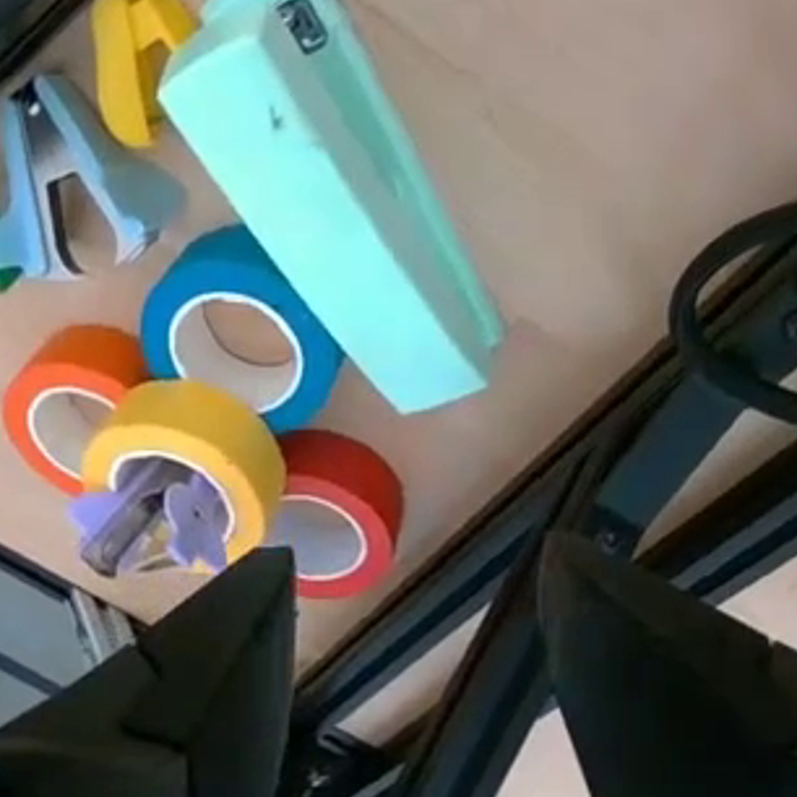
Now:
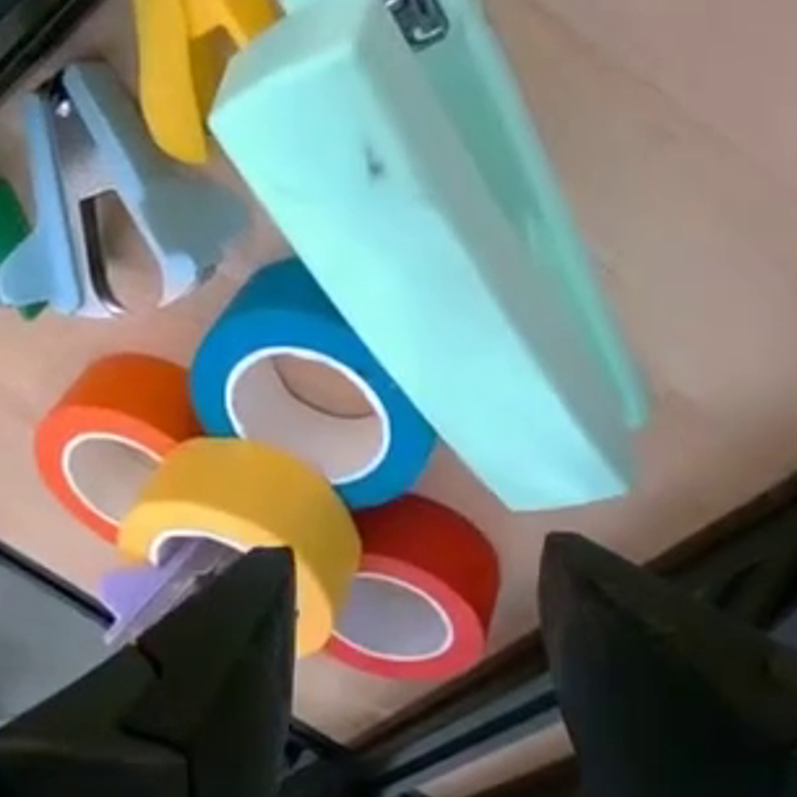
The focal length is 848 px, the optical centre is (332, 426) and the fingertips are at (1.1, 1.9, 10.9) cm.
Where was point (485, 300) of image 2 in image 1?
[365, 224]
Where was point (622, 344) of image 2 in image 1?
[479, 283]
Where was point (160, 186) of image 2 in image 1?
[114, 167]
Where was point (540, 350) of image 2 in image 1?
[410, 265]
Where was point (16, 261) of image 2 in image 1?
out of view
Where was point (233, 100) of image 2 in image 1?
[172, 78]
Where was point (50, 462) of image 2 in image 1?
[17, 420]
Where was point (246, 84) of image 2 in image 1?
[180, 67]
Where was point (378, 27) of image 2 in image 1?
[275, 28]
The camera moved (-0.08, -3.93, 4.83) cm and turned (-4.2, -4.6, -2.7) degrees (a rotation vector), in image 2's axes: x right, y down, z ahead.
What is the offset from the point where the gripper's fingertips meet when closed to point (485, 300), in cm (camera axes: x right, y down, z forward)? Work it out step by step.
Match in image 1: (365, 224)
Lens distortion: small
Without the rotation = (365, 224) rotated by (4.2, 4.6, 2.7) degrees = (446, 159)
Disparity in y = 159 - 300 = -141 px
Pixels from centre = 159 - 426 = -267 px
Depth = (focal length × move down - pixels from centre × move ahead) / disparity = (848 × (-3.93) - (-267) × 4.83) / (-141) = (-3332.64 - (-1289.61)) / (-141) = -2043.03 / (-141) = 14.5 cm
Right of the camera = (x - centre x) × depth / focal length = (485 - 332) × 14.5 / 848 = 2.6 cm
Down from the camera = (y - centre y) × depth / focal length = (300 - 426) × 14.5 / 848 = -2.2 cm
Offset = (right, down, depth) - fingertips = (2.6, -2.2, 14.5) - (1.1, 1.9, 10.9) = (1.5, -4.1, 3.6) cm
Between the fingers? no
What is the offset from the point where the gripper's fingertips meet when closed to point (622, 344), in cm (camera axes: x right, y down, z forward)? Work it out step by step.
Match in image 1: (479, 283)
Lens distortion: small
Without the rotation = (479, 283) rotated by (4.2, 4.6, 2.7) degrees = (561, 224)
Disparity in y = 224 - 344 = -120 px
Pixels from centre = 224 - 426 = -202 px
Depth = (focal length × move down - pixels from centre × move ahead) / disparity = (848 × (-3.93) - (-202) × 4.83) / (-120) = (-3332.64 - (-975.66)) / (-120) = -2356.98 / (-120) = 19.6 cm
Right of the camera = (x - centre x) × depth / focal length = (622 - 332) × 19.6 / 848 = 6.7 cm
Down from the camera = (y - centre y) × depth / focal length = (344 - 426) × 19.6 / 848 = -1.9 cm
Offset = (right, down, depth) - fingertips = (6.7, -1.9, 19.6) - (1.1, 1.9, 10.9) = (5.6, -3.8, 8.7) cm
Between the fingers? no
